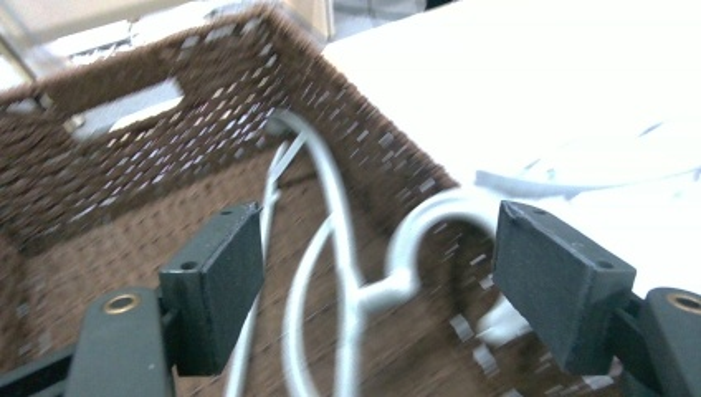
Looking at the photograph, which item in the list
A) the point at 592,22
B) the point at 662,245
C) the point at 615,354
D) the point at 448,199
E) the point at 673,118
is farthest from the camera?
the point at 592,22

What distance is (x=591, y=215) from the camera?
28.8 cm

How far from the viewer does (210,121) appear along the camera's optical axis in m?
0.31

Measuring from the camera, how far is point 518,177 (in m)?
0.28

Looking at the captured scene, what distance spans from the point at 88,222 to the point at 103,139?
7.7 cm

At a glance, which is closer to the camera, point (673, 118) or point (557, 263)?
point (557, 263)

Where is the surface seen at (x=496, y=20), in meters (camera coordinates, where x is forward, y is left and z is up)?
(0.494, -0.202, 0.247)

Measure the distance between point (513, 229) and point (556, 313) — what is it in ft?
0.08

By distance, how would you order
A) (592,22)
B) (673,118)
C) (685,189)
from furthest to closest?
(592,22) > (673,118) > (685,189)

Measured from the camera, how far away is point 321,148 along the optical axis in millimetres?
298

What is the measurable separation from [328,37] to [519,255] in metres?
1.82

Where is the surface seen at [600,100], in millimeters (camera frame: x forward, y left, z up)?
(378, -266, 105)

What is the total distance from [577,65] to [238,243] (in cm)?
47.5

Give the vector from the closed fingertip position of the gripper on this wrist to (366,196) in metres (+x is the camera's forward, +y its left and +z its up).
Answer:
(0.155, -0.002, 0.010)

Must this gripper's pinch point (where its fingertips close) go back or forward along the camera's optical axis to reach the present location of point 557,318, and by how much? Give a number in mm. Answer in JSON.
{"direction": "back", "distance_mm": 37}

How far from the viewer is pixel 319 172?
12.67 inches

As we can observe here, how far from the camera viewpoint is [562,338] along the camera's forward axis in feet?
0.24

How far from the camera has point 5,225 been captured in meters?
0.27

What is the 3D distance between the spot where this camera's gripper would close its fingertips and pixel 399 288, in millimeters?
60

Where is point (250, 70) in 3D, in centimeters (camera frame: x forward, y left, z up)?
(29.9, 8.4, 10.8)

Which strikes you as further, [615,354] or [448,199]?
[448,199]

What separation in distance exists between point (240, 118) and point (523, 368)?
0.28 metres

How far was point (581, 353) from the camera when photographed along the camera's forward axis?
7.2 cm

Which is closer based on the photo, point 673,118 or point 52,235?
point 52,235

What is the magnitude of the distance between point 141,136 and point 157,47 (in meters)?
0.07

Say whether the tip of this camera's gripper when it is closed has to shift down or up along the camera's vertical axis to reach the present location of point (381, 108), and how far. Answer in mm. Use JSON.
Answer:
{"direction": "up", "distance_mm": 57}

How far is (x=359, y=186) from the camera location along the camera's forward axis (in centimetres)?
27.3
